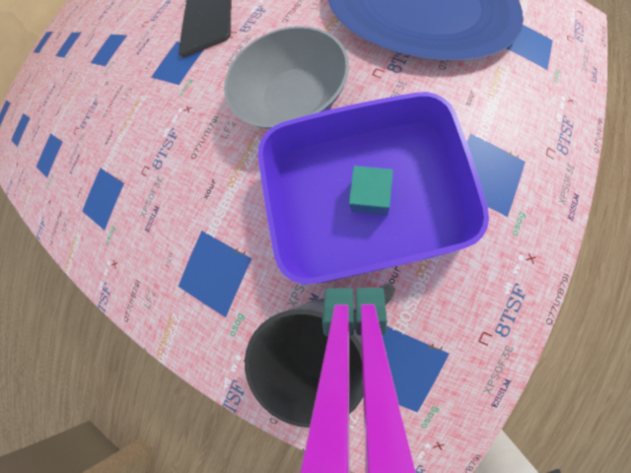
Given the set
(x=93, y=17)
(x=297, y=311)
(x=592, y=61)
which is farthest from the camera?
(x=93, y=17)

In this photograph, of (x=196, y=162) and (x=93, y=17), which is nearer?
(x=196, y=162)

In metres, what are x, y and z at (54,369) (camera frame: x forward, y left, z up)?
(1.132, 1.366, -0.661)

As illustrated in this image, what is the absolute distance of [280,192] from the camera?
0.28 m

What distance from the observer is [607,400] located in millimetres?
681

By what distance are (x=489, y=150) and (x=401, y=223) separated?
11.5 cm

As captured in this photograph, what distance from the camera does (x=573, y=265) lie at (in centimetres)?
22.8

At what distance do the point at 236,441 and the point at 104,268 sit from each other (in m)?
0.91

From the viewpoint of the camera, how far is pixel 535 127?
0.25m

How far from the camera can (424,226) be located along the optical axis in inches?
10.17

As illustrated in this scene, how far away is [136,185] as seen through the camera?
1.066ft

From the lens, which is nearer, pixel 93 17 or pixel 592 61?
pixel 592 61

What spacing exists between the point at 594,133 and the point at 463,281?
0.775 feet

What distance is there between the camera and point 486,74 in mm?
267

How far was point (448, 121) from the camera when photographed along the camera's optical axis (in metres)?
0.23

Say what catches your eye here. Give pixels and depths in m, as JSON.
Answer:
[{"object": "phone", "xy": [204, 25], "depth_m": 0.334}, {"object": "mug", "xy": [298, 362], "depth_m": 0.263}, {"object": "bowl", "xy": [286, 76], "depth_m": 0.302}, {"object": "block", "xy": [371, 190], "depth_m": 0.239}, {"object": "bin", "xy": [322, 180], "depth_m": 0.280}]

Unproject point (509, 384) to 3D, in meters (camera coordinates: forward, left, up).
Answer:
(0.227, -0.174, -0.139)

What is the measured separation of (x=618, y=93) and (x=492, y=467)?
151.9 centimetres
